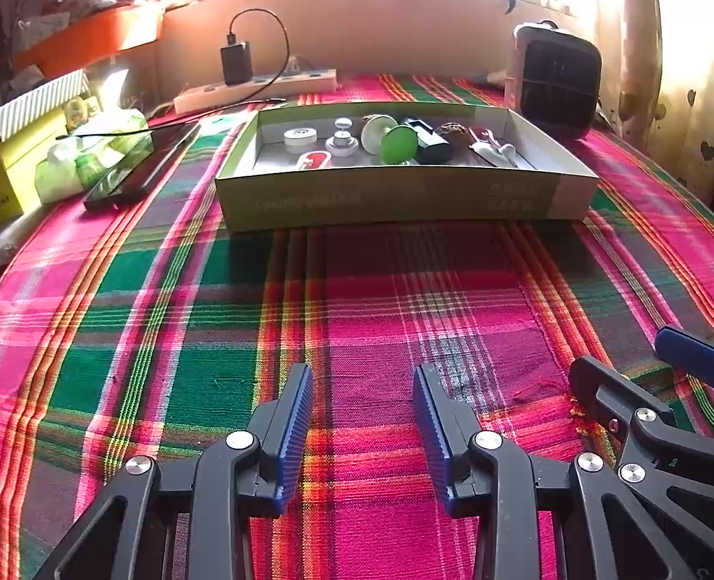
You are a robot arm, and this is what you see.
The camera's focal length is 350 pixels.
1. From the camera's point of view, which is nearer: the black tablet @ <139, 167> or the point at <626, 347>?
point at <626, 347>
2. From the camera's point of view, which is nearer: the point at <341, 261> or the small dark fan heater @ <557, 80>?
point at <341, 261>
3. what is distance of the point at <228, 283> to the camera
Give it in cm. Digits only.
16.8
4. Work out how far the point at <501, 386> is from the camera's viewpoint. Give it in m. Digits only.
0.125
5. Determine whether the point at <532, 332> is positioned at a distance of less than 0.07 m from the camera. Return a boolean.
false
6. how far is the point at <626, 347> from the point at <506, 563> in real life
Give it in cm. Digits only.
14.3
